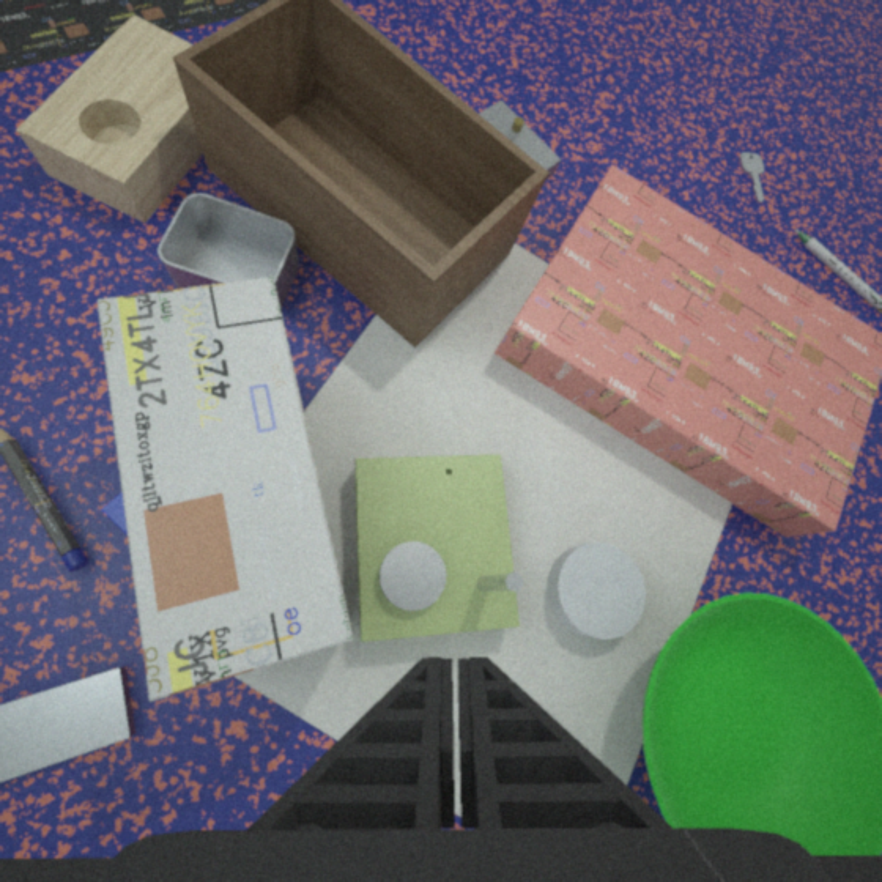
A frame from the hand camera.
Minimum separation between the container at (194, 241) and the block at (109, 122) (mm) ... 32
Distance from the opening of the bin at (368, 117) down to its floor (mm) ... 75
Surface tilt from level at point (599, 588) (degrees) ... 0
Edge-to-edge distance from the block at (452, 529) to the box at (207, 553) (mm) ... 5
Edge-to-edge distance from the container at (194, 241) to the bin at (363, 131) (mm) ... 6
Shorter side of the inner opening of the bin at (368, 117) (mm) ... 96
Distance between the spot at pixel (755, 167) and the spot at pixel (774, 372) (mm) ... 229
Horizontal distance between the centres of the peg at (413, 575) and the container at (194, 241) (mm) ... 229
